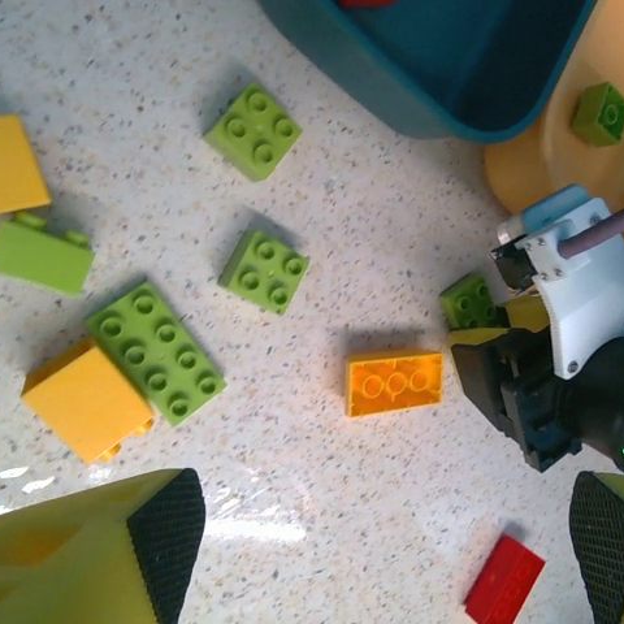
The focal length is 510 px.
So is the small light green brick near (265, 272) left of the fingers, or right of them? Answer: Left.
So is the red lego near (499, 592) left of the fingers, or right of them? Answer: Right.
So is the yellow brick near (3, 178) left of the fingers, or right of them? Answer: Left.
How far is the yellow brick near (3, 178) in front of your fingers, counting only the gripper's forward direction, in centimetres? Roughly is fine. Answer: 11 centimetres.
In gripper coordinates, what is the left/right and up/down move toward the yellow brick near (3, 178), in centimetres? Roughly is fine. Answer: 14 centimetres left, then 3 centimetres up.
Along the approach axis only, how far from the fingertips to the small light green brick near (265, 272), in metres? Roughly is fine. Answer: 0.16 metres.
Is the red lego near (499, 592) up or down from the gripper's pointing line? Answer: Down.
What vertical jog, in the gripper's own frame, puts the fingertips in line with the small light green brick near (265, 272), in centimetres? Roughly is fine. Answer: 2 centimetres down.
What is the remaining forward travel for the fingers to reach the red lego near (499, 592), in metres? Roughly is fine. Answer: 0.16 metres.
